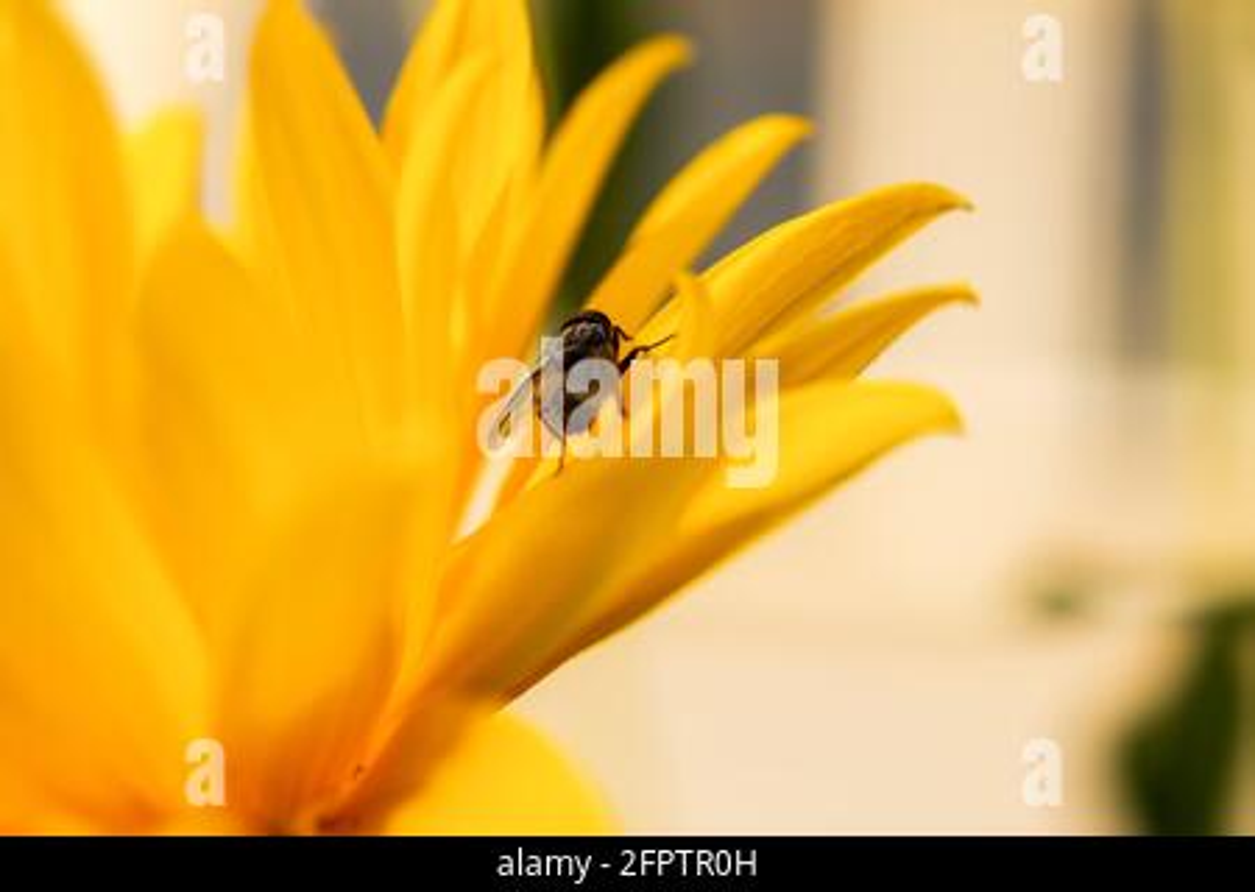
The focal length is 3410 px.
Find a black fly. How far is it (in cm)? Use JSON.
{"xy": [556, 372], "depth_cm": 15.6}
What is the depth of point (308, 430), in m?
0.132
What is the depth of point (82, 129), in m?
0.140
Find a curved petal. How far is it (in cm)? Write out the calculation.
Pixel: (754, 511)
Endpoints: (514, 689), (927, 388)
Span in pixels = sqrt((927 - 514)^2 + (689 - 388)^2) = 511 px
Physical span ≈ 2.1 cm
Depth = focal length * physical span / span in pixels = 3410 * 2.1 / 511 = 14.0 cm
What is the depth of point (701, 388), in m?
0.143
